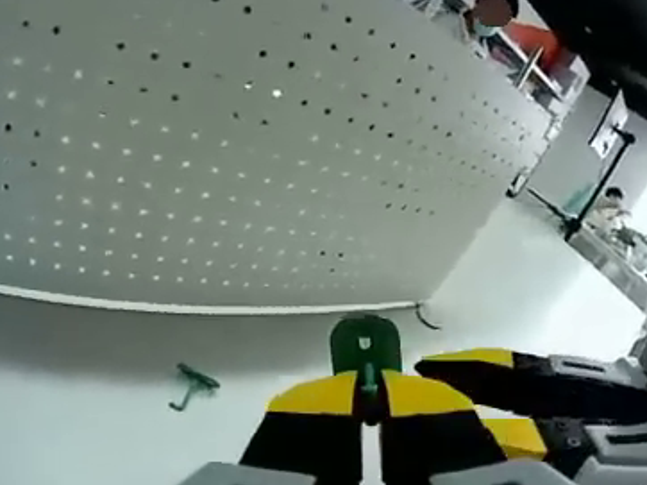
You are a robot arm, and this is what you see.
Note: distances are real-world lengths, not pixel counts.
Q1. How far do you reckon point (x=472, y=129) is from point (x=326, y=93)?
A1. ~7.9 inches

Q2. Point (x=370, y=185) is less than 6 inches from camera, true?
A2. No

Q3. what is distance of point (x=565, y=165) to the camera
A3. ~167.0 inches

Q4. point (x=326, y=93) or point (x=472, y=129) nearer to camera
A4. Point (x=326, y=93)

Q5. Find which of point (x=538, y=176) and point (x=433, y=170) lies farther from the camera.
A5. Point (x=538, y=176)

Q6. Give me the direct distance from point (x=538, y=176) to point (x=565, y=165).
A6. ~16.5 inches

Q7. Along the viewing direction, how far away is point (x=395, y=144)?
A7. ~14.4 inches

